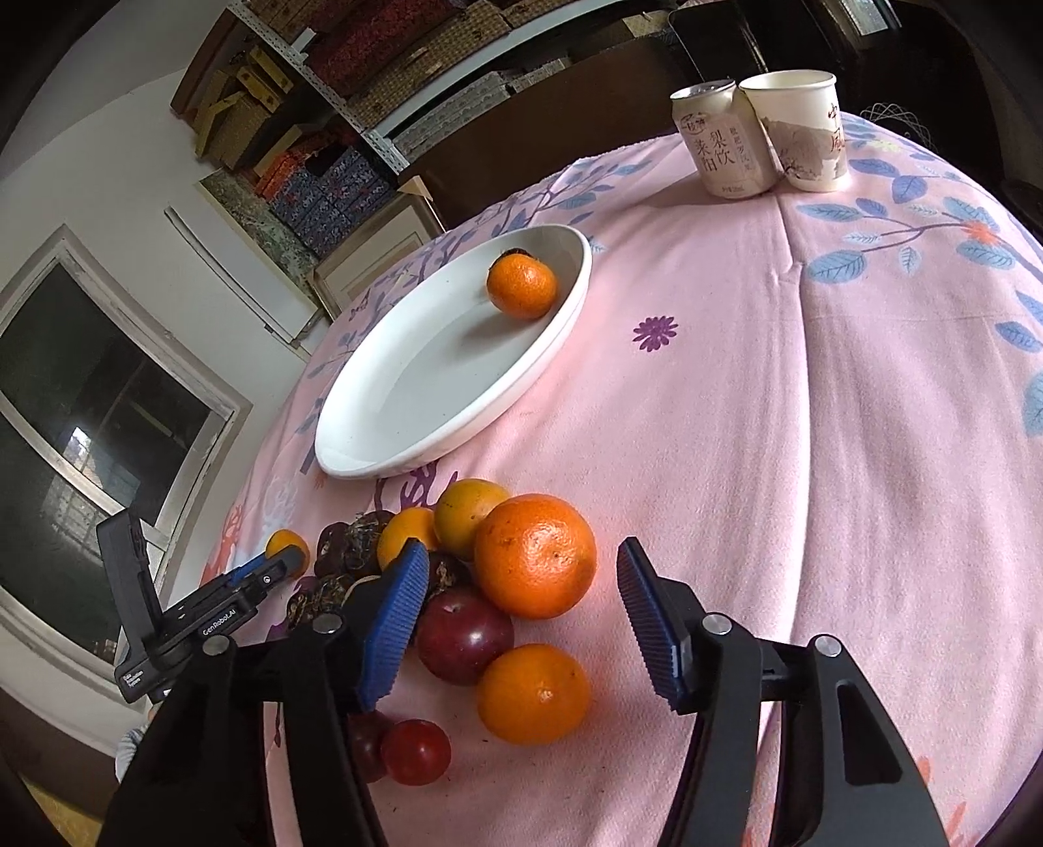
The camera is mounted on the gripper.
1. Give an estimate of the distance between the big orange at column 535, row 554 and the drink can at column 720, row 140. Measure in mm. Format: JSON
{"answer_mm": 287}
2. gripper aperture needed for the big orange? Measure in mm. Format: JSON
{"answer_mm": 44}
